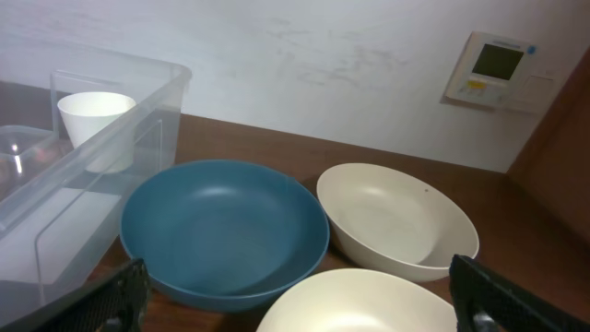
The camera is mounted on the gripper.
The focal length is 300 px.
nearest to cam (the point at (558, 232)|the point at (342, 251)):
The point at (342, 251).
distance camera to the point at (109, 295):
0.08 metres.
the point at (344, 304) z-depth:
0.26 metres.
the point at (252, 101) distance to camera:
0.60 metres.
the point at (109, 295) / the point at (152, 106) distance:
0.24 metres.
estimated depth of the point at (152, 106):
0.28 metres.
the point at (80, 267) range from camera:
0.24 metres.
